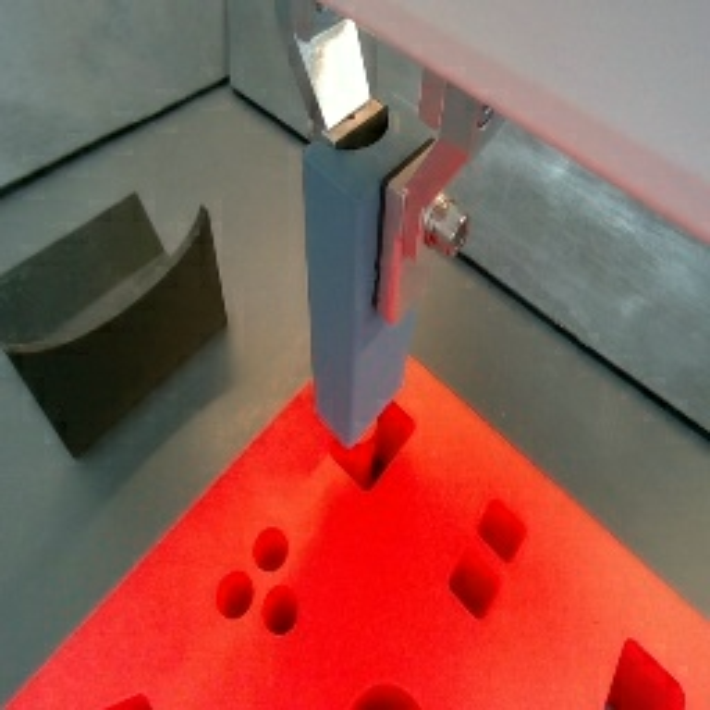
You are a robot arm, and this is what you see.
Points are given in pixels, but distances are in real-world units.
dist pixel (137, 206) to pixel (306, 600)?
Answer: 0.258 m
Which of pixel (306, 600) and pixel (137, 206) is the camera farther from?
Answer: Pixel (137, 206)
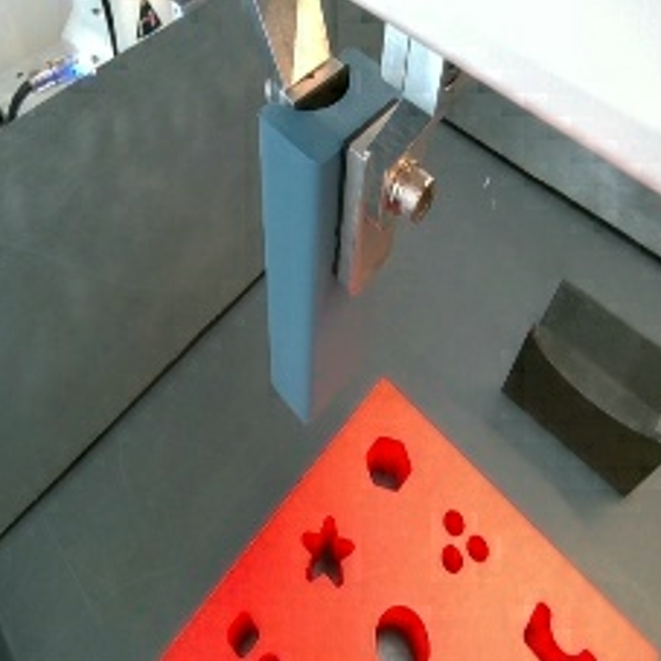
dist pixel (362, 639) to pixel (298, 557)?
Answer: 0.057 m
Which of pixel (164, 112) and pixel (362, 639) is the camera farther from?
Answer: Pixel (164, 112)
